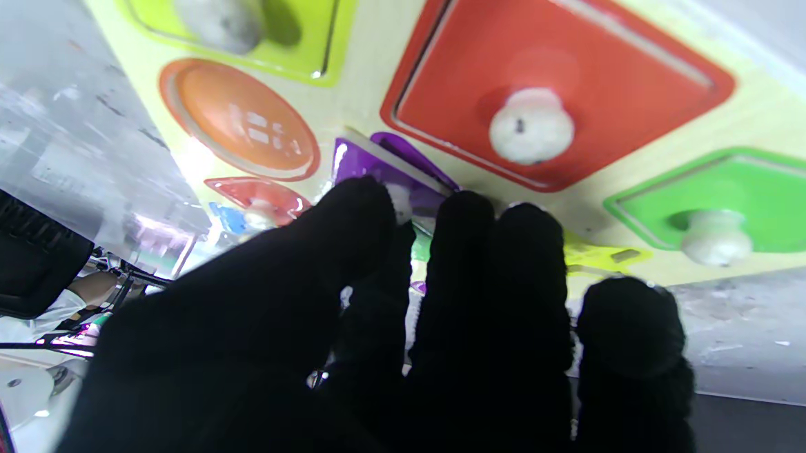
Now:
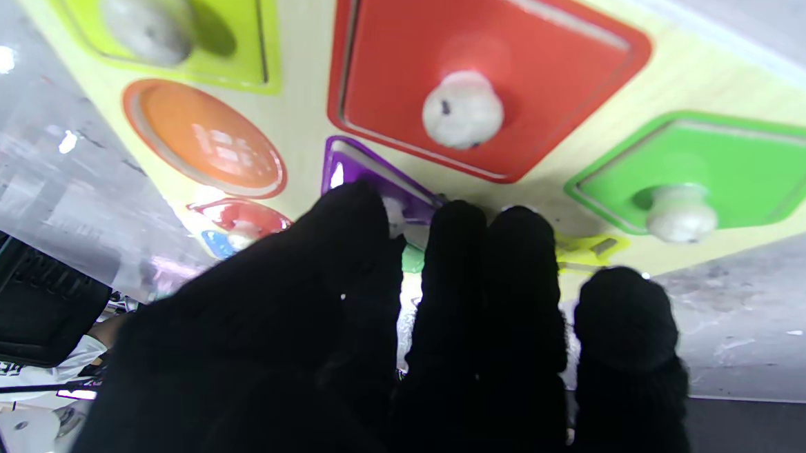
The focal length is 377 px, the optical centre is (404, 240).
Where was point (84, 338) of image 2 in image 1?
[64, 292]
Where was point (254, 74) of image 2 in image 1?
[312, 66]
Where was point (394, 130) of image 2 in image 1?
[445, 133]
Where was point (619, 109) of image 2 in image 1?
[683, 138]
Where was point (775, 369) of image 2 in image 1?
[752, 371]
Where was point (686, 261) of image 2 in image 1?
[703, 276]
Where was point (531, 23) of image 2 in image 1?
[620, 51]
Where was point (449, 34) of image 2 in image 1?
[532, 51]
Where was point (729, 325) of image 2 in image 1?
[721, 331]
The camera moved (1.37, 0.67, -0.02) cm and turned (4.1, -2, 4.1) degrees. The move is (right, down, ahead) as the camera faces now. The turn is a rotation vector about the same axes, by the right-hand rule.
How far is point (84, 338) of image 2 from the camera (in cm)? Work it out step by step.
Same point in image 1: (64, 292)
Lens distortion: small
Without the rotation = (64, 292) rotated by (-4.1, 2, -4.1) degrees = (88, 341)
Parallax in x = 88 - 84 = 4 px, too small to triangulate
Depth ≈ 119.6 cm
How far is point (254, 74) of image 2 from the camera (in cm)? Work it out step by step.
Same point in image 1: (312, 66)
Lens distortion: small
Without the rotation = (312, 66) rotated by (-4.1, 2, -4.1) degrees = (317, 105)
Parallax in x = 317 - 254 = 63 px
Pixels from centre = 317 - 404 = -87 px
Depth = (focal length · move right - pixels from centre · move ahead) / parallax = (377 · 1.37 - (-87) · (-0.02)) / 63 = (516.49 - 1.74) / 63 = 514.75 / 63 = 8.2 cm
